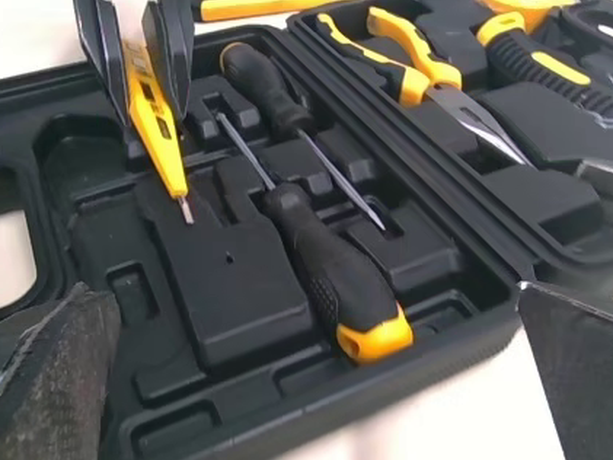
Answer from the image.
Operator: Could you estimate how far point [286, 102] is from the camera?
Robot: 27.5 cm
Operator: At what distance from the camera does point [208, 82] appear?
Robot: 29.7 cm
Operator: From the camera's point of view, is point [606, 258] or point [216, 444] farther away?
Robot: point [606, 258]
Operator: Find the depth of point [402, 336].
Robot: 18.0 cm
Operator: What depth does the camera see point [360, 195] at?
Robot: 23.5 cm
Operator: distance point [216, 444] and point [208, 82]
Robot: 20.1 cm
